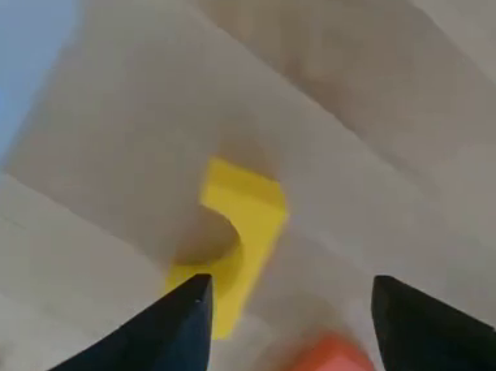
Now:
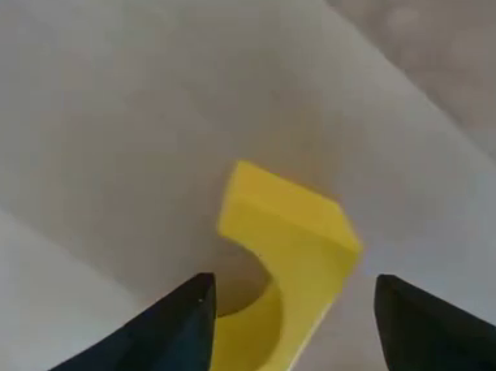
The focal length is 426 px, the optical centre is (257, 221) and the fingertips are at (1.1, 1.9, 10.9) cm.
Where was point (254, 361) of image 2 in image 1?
[227, 287]
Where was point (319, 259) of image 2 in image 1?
[268, 221]
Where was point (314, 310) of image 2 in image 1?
[264, 256]
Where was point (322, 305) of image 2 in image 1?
[269, 252]
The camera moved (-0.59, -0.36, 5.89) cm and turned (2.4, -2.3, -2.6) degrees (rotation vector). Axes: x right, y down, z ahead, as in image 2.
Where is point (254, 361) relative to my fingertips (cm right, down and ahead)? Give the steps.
Match in image 1: (227, 287)
Lens distortion: small
With the camera's turn undone = (227, 287) rotated by (-2.4, 2.3, 2.6) degrees = (241, 304)
Shift in y = 304 - 361 = -57 px
Pixels from centre = 304 - 221 = 83 px
Depth = (focal length × move down - pixels from centre × move ahead) / shift = (426 × (-0.36) - 83 × 5.89) / (-57) = (-153.36 - 488.87) / (-57) = -642.23 / (-57) = 11.3 cm
Right of the camera = (x - centre x) × depth / focal length = (254 - 257) × 11.3 / 426 = -0.1 cm
Down from the camera = (y - centre y) × depth / focal length = (361 - 221) × 11.3 / 426 = 3.7 cm
From the fingertips = (right, down, depth) - fingertips = (-0.1, 3.7, 11.3) - (1.1, 1.9, 10.9) = (-1.2, 1.8, 0.4) cm
Between the fingers? no
